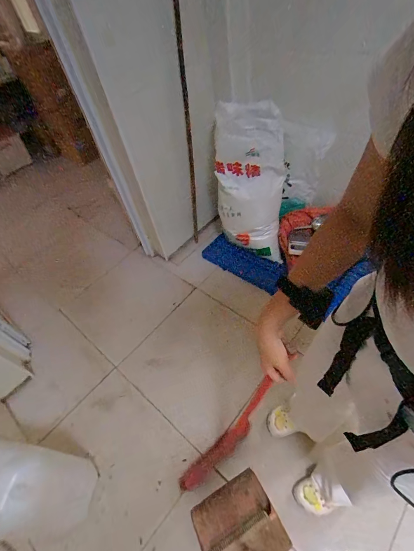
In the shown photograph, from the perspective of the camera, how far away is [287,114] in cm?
121.5

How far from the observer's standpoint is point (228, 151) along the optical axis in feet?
4.406

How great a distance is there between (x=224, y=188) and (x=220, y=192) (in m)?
0.030

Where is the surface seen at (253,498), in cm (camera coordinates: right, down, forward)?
(16.7, 79.8, 101.2)

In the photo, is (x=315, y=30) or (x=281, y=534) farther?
(x=315, y=30)

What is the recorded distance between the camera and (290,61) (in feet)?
3.508

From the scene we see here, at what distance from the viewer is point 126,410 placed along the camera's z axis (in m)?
1.287

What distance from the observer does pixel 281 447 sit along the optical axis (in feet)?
3.684

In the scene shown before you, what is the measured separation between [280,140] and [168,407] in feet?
4.405

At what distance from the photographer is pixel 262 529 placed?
0.924m

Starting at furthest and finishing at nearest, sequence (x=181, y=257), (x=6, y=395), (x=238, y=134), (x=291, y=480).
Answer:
(x=181, y=257), (x=6, y=395), (x=238, y=134), (x=291, y=480)

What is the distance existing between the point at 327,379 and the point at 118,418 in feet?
3.475

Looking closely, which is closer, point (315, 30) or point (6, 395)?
point (315, 30)

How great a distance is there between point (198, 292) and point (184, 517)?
1035 mm

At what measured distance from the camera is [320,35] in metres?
1.078

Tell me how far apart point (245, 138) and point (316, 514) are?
4.791ft

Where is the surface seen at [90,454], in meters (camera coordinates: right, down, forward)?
(-0.475, 0.729, 1.148)

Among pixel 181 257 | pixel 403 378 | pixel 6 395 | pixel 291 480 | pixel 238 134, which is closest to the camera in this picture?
pixel 403 378

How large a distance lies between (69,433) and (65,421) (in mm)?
53

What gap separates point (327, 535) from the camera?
917mm

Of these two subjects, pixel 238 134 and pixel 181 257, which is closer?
pixel 238 134

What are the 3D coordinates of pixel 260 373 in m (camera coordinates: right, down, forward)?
(0.273, 0.500, 1.443)

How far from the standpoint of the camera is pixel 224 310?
1.619 meters
